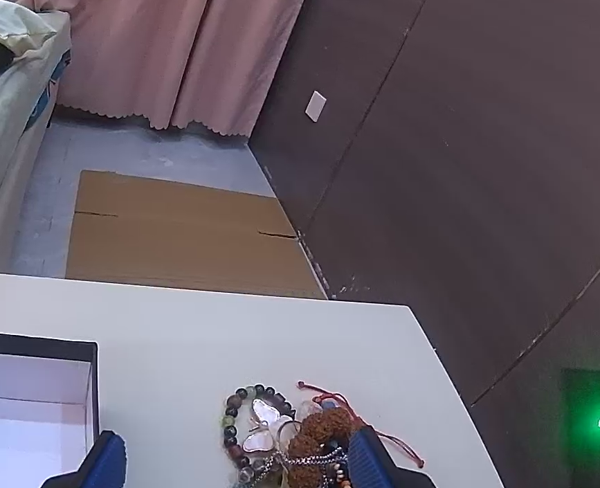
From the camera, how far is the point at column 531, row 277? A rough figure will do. 67 centimeters
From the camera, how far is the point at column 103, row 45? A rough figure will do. 129 centimeters
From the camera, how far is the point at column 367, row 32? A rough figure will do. 118 centimeters
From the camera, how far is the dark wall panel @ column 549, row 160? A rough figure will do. 67 centimeters
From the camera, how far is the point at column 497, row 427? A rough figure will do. 66 centimeters
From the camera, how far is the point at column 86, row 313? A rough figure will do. 27 centimeters
